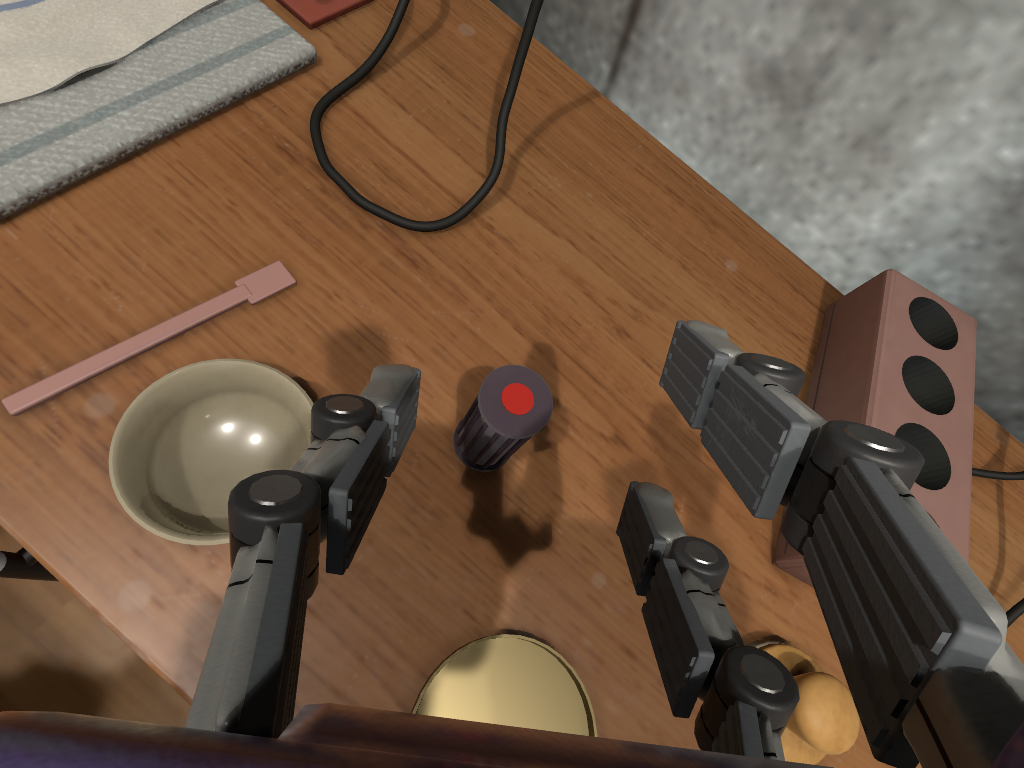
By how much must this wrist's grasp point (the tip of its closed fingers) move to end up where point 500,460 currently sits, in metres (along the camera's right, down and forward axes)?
(-0.012, 0.021, 0.115)

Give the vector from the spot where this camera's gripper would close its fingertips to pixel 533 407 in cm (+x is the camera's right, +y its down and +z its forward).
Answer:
(0.3, -0.7, 7.5)

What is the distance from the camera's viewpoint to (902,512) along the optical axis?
67 millimetres

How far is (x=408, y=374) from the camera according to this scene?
150 mm

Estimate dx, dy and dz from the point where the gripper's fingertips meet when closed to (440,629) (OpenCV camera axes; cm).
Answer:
(-3.8, 9.4, 9.5)

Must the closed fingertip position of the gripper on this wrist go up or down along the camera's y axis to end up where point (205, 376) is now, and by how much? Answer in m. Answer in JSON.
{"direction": "up", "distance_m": 0.020}

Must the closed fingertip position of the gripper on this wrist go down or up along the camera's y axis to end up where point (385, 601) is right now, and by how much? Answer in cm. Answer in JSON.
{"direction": "down", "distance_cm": 8.1}

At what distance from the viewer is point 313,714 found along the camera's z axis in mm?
37

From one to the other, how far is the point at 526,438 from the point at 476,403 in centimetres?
2.7

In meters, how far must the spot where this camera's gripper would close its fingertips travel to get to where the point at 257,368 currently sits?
0.14

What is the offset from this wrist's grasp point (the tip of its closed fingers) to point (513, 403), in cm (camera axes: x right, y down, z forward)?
(-0.5, -0.9, 7.2)

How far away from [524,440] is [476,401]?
0.03m

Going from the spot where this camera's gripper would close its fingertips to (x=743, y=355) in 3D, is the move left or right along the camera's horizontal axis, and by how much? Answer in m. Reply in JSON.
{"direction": "right", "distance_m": 0.047}

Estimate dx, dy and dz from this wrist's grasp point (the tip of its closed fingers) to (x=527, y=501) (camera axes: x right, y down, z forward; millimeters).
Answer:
(2, 44, 127)

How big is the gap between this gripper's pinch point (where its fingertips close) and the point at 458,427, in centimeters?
13.2

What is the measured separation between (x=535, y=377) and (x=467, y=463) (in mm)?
68

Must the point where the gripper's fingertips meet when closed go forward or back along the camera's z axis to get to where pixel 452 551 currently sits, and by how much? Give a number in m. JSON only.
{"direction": "forward", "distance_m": 0.108}

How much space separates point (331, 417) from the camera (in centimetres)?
12.0

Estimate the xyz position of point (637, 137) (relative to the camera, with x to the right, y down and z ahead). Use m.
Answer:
(0.095, -0.186, 0.400)

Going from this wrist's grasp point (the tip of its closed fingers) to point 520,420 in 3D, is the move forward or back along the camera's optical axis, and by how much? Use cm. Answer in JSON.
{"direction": "forward", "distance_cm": 7.1}
